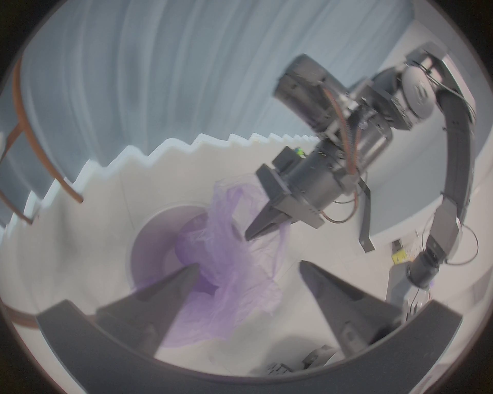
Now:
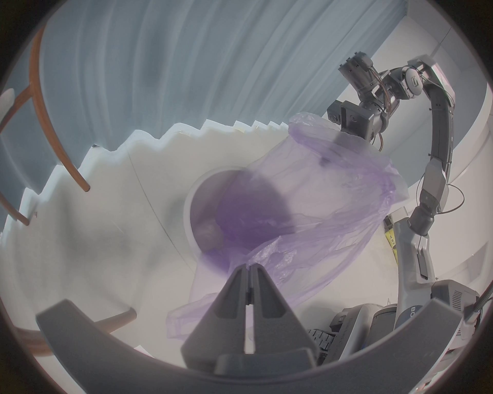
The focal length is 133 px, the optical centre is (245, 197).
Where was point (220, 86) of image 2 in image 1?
[211, 100]
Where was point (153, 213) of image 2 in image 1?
[133, 229]
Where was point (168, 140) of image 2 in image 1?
[158, 156]
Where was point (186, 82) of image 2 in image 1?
[173, 98]
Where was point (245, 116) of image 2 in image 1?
[241, 129]
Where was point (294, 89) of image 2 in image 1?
hidden
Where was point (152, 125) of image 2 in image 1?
[140, 142]
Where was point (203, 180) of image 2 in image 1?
[150, 216]
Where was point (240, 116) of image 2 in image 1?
[236, 129]
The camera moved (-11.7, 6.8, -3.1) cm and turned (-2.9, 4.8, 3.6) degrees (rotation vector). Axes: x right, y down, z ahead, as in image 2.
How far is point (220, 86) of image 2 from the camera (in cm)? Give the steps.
Match in image 1: (211, 100)
Lens distortion: too large to triangulate
Depth by eye ≈ 54.3 cm
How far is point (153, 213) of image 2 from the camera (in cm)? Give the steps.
Match in image 1: (133, 229)
Lens distortion: too large to triangulate
Depth by eye ≈ 37.3 cm
